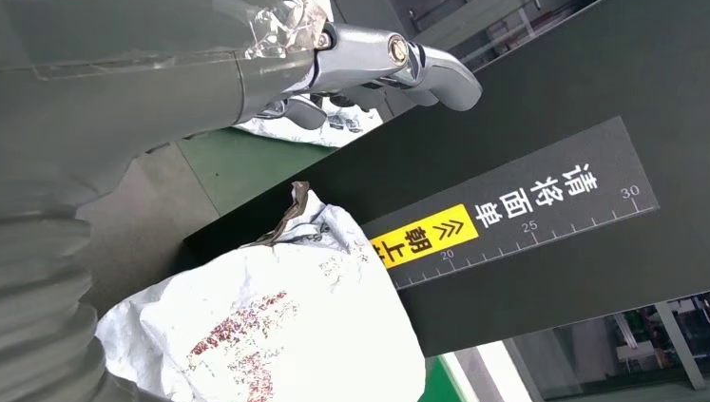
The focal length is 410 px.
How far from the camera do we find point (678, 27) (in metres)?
0.144

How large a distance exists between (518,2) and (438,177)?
1.526 meters

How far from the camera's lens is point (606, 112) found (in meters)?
0.161

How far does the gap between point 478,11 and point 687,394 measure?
4.881 ft

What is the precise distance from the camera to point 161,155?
299mm

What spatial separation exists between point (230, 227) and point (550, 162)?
19.2cm

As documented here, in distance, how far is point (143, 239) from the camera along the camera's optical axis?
0.862 ft

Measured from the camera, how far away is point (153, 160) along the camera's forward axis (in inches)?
11.51

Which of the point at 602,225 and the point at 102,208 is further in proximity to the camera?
the point at 102,208

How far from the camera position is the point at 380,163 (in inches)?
8.25

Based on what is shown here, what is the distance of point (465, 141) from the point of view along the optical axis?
0.188m

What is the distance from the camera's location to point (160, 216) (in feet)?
0.918

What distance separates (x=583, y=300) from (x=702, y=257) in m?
0.050

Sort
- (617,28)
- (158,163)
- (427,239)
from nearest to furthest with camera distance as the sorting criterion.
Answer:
(617,28), (427,239), (158,163)

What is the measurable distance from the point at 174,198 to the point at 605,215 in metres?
0.267

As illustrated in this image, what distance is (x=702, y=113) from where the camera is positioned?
14.8 centimetres

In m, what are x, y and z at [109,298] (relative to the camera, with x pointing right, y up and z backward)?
(-0.138, -0.055, -0.233)

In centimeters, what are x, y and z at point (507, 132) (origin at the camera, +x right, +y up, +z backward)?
(6.8, 3.0, -18.0)

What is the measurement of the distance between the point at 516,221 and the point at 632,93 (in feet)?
0.229

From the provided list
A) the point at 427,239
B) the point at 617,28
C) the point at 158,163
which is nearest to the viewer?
the point at 617,28

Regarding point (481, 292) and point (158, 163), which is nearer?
point (481, 292)

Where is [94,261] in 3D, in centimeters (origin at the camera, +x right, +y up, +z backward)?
(-14.7, -3.5, -23.4)
